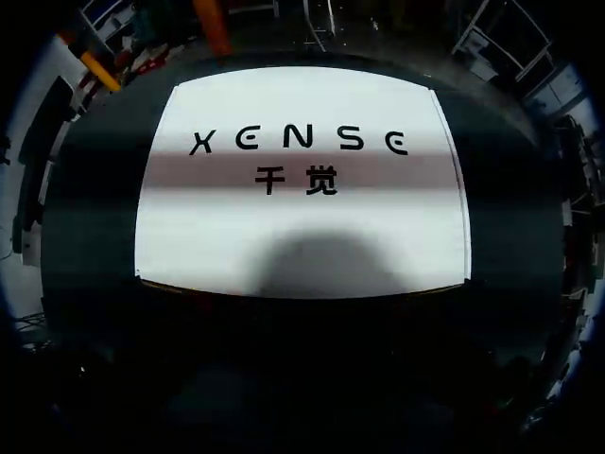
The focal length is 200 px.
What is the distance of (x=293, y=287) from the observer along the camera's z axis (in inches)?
3.01

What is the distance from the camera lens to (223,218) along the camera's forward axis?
80mm

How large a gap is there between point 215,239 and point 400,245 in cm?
8.0

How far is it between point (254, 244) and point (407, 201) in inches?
2.78

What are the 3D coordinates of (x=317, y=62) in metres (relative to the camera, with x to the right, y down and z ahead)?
(0.013, -0.157, 0.151)

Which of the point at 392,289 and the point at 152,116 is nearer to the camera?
the point at 392,289

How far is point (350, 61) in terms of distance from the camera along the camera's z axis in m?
0.153

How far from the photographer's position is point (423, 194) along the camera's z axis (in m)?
0.085

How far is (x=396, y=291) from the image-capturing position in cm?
7.7

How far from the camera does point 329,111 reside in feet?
0.291

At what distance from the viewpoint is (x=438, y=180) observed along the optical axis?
87mm

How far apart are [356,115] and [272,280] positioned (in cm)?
8.8

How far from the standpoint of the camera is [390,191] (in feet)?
0.276

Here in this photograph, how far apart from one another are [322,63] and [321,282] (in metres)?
0.195

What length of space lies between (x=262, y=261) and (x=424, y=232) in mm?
74

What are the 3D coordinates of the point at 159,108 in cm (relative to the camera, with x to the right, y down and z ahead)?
(-15.5, -12.2, 14.5)

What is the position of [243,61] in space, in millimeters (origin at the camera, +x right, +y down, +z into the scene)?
(-64, -170, 153)

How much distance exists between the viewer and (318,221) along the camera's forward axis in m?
0.080

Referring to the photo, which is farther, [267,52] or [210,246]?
[267,52]

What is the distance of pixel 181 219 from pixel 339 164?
7.7cm

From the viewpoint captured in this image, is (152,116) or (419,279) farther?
(152,116)
